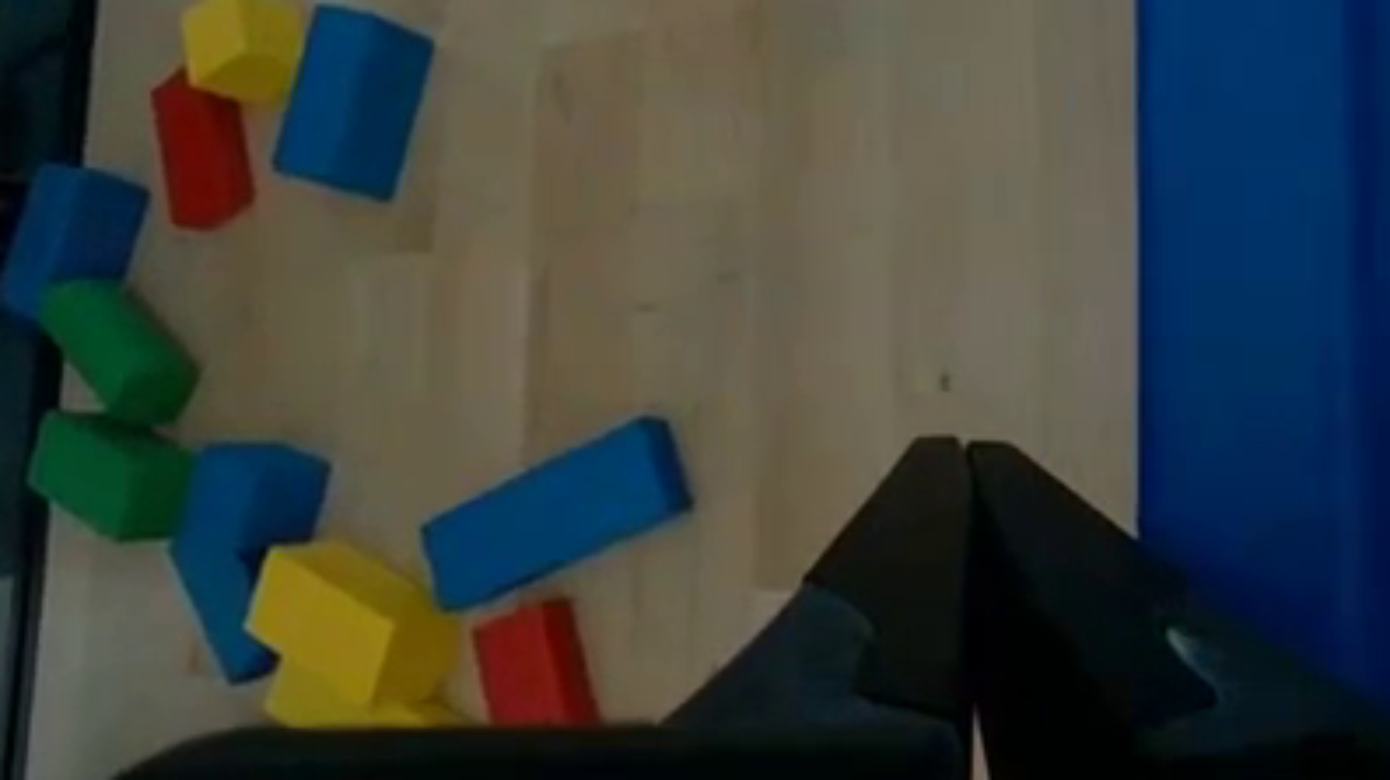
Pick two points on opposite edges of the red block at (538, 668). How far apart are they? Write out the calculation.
Physical size ~ 3.1 cm
Edges: (486, 682), (581, 658)
Apparent size = sqrt((581 - 486)**2 + (682 - 658)**2) = 98 px
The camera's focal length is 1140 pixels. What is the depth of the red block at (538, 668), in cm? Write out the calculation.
Distance = focal length * physical size / apparent size = 1140 * 3.1 / 98 = 36.1 cm
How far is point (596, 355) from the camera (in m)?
0.36
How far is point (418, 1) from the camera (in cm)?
41.7
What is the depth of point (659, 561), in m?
0.34
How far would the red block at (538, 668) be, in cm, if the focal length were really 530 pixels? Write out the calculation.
Distance = focal length * physical size / apparent size = 530 * 3.1 / 98 = 16.8 cm
